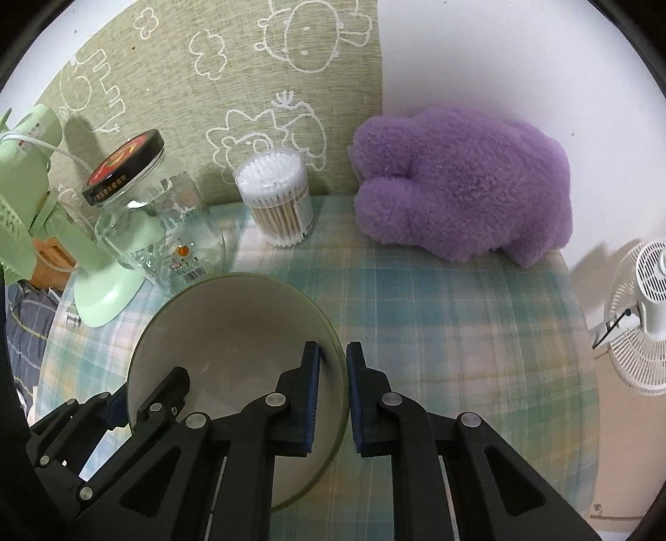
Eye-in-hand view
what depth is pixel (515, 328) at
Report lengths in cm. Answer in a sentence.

From the lens, pixel (515, 328) is about 17.0 centimetres away.

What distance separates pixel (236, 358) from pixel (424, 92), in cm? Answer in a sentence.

The 3D distance between pixel (236, 358) and pixel (424, 92) comes to 26.0 centimetres.

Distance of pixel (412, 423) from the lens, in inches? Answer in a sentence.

Pixel (412, 423) has a depth from the camera of 2.6 inches.

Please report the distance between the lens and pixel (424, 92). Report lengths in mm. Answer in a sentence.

The z-distance from the camera to pixel (424, 92) is 165 millimetres.

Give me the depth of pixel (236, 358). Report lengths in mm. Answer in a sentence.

Pixel (236, 358) sits 158 millimetres from the camera.

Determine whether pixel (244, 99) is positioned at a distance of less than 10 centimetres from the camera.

no

